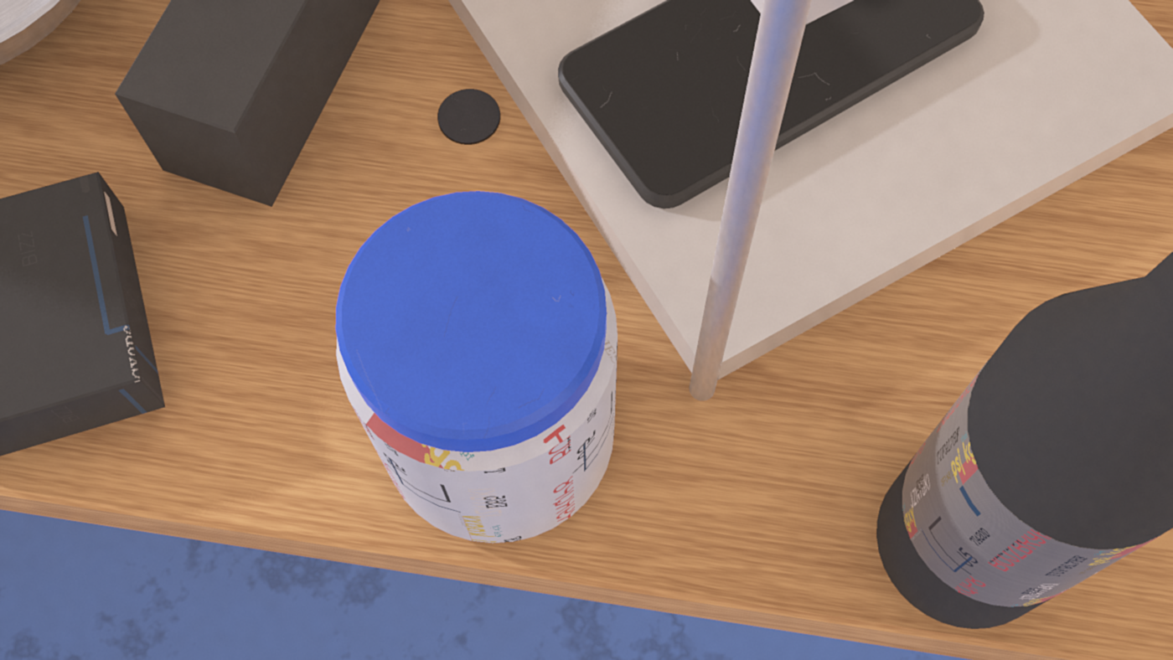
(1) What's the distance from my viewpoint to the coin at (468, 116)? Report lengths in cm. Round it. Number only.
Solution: 49
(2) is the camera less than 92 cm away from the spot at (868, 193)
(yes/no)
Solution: yes
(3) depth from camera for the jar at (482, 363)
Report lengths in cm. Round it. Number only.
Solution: 34
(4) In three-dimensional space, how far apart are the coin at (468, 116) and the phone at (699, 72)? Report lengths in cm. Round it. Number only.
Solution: 9
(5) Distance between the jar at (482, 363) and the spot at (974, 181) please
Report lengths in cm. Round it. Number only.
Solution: 22
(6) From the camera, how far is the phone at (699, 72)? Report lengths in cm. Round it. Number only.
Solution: 47
